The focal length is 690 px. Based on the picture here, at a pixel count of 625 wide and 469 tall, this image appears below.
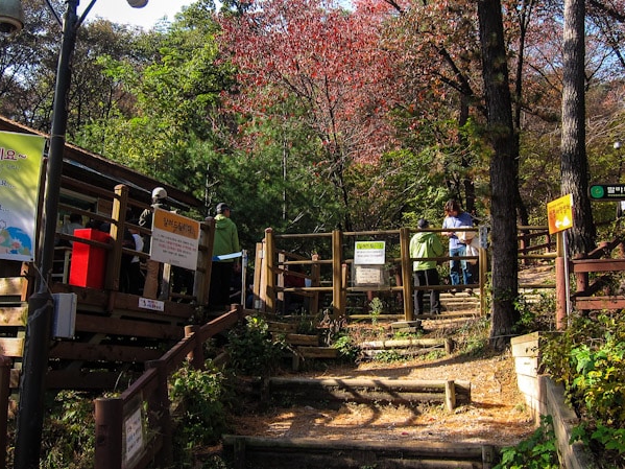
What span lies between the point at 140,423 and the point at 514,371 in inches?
205

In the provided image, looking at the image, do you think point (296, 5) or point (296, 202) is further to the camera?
point (296, 5)

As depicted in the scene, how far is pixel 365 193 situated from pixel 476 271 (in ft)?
20.1

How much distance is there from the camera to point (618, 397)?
504 centimetres

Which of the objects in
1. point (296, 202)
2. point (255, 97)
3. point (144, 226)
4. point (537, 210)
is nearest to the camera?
point (144, 226)

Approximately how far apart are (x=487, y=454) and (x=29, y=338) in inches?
168

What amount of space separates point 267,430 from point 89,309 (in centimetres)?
246

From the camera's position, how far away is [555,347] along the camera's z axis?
6.28 m

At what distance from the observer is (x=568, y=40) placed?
11.8 metres

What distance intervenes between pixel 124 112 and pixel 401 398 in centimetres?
3003

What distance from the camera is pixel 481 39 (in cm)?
1048

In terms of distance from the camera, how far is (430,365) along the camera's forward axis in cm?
1004

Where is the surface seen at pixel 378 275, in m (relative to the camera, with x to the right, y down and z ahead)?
(1.14, 0.71, 12.01)

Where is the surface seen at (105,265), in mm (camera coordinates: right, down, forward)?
(-2377, 360, 7984)

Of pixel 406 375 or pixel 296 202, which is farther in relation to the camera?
pixel 296 202

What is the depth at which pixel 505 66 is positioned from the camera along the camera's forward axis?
1042 centimetres

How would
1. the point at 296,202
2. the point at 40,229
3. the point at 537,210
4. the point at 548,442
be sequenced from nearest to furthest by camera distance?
the point at 548,442
the point at 40,229
the point at 296,202
the point at 537,210

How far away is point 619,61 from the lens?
22.8 m

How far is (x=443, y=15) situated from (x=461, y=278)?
18.5ft

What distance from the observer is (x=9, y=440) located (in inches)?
276

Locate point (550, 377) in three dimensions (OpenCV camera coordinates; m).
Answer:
(2.26, 1.36, 6.53)

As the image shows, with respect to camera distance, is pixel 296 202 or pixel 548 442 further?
pixel 296 202

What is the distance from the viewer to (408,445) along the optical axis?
6.59 meters
